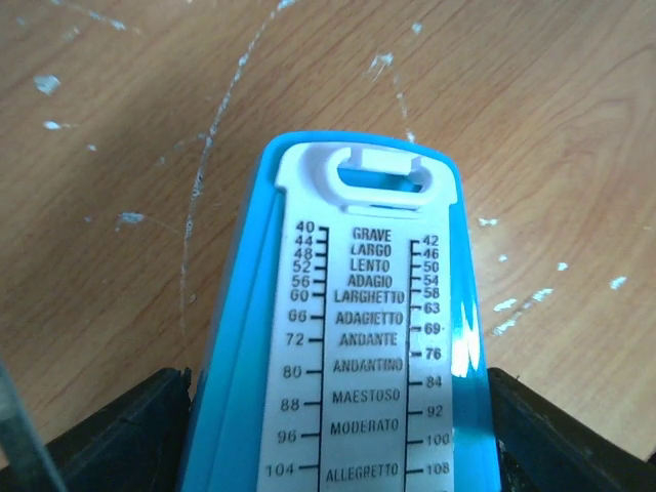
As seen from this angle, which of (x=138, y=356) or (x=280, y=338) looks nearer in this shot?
(x=280, y=338)

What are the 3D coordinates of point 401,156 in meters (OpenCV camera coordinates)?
(0.014, -0.016, 0.072)

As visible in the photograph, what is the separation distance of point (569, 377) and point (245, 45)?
0.190 meters

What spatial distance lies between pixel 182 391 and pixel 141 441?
0.015m

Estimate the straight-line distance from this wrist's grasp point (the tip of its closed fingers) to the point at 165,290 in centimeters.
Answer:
7.0

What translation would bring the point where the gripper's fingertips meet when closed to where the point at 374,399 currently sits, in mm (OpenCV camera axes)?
(7, -9, -28)

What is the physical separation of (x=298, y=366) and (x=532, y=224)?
13.8 cm

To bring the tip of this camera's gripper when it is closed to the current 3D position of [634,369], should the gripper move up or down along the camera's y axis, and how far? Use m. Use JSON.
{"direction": "down", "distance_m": 0.022}

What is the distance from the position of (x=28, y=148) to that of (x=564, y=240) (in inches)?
7.90

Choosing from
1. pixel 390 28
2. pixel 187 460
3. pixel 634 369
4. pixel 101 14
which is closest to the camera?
pixel 187 460

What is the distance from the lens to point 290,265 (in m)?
0.066

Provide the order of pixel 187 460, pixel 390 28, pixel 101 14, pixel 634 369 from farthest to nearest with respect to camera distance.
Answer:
pixel 634 369 > pixel 390 28 > pixel 101 14 > pixel 187 460

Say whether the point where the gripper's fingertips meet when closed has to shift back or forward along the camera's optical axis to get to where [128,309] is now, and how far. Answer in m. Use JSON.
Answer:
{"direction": "forward", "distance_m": 0.036}

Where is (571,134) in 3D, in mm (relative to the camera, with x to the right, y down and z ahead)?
(103, -47, 166)

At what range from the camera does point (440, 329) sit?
0.071 metres

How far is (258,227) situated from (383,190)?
0.022m

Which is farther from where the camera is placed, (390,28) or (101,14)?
(390,28)

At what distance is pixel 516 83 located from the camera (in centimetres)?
15.8

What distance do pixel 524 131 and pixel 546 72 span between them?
0.026 meters

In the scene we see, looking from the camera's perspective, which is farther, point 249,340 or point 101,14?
point 101,14

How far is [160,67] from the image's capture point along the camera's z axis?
127 mm

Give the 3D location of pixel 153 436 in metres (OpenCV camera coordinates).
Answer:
(-0.027, 0.029, 0.062)

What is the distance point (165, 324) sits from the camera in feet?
0.441

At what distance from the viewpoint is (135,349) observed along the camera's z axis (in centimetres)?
13.3

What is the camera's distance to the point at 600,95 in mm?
168

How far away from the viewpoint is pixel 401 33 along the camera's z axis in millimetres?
145

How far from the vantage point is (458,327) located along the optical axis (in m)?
0.073
